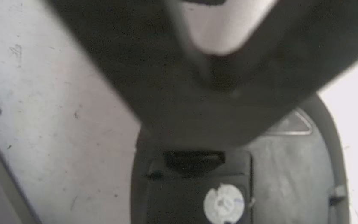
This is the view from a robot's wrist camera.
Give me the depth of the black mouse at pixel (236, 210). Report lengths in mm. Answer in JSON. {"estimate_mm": 83}
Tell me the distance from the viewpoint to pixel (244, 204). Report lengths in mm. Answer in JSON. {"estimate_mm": 83}
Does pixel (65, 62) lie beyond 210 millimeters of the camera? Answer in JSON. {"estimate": false}
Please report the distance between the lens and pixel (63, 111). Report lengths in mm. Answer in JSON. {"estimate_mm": 124}
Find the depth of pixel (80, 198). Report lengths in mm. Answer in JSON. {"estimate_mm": 122}
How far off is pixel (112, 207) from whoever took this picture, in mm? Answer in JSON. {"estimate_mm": 118}
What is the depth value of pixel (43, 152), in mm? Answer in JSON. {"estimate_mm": 126}
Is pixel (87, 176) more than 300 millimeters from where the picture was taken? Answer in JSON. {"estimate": false}
